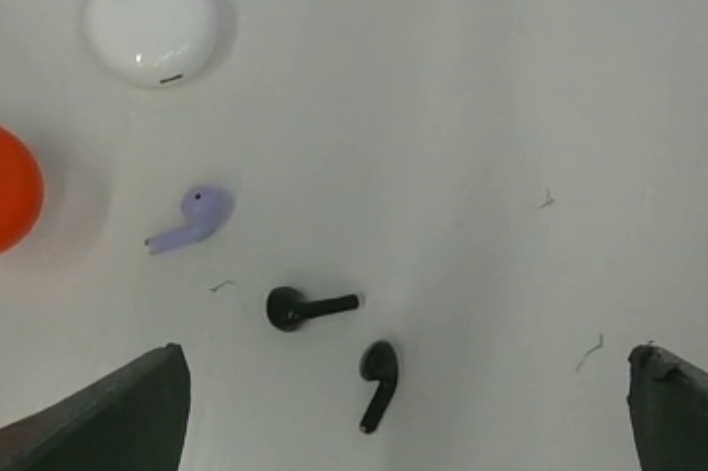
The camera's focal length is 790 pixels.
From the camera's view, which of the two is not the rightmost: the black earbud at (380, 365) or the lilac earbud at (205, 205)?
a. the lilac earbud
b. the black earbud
a
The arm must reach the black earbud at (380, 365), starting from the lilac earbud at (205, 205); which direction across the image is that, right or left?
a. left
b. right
b
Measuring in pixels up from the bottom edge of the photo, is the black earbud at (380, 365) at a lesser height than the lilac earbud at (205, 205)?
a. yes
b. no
a
